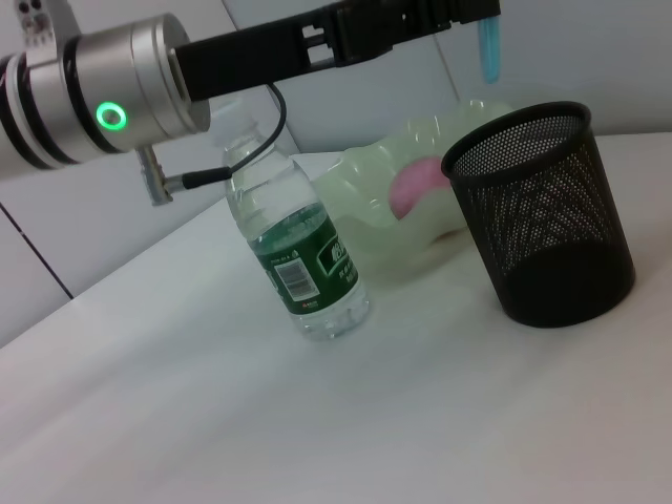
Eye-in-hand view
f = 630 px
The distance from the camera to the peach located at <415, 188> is 20.1 inches.
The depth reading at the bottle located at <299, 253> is 16.9 inches.
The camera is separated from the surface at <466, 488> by 11.7 inches.
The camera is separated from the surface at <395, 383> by 15.2 inches.
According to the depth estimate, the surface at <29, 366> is 27.4 inches from the camera.
